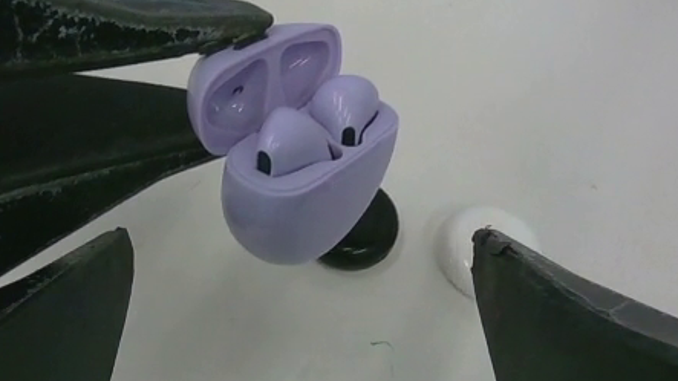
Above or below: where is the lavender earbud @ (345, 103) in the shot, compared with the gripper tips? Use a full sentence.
In the shot, the lavender earbud @ (345, 103) is above the gripper tips.
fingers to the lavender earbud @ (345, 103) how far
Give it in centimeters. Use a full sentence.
Right now, the lavender earbud @ (345, 103) is 3.8 centimetres from the gripper tips.
